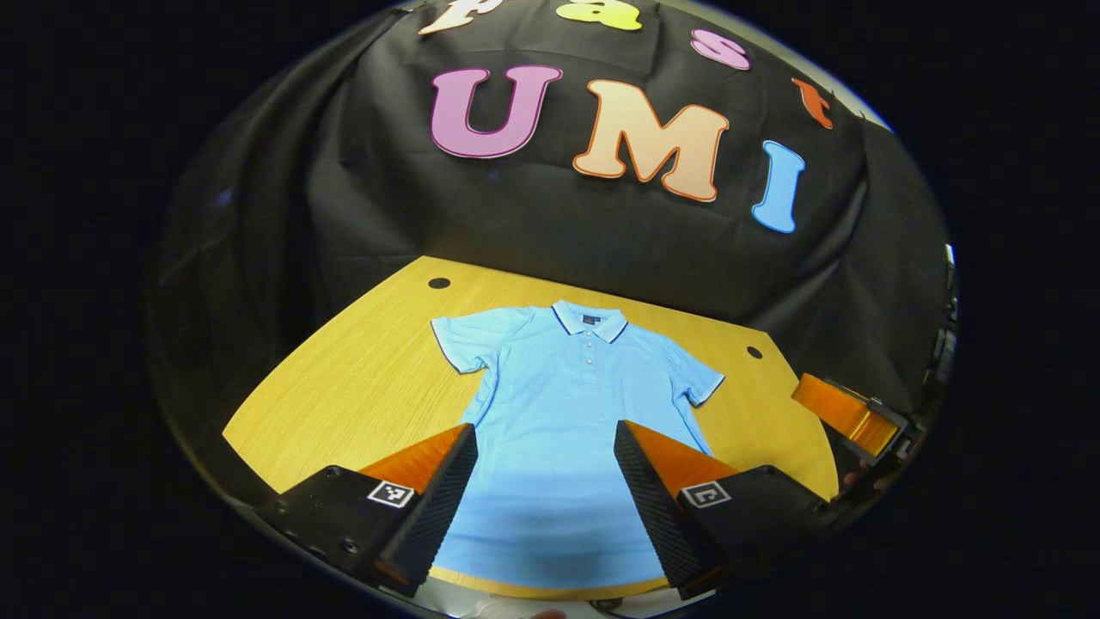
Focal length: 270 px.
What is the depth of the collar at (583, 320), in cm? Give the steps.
Physical size ≈ 14.2 cm
Edge pixels: (557, 316), (625, 328)
Size in the image = √((625 - 557)² + (328 - 316)²) = 69 px
Depth = focal length × physical size / size in the image = 270 × 14.2 / 69 = 55.6 cm
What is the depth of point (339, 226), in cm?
58.4
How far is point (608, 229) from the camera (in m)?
0.59
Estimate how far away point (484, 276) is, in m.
0.67
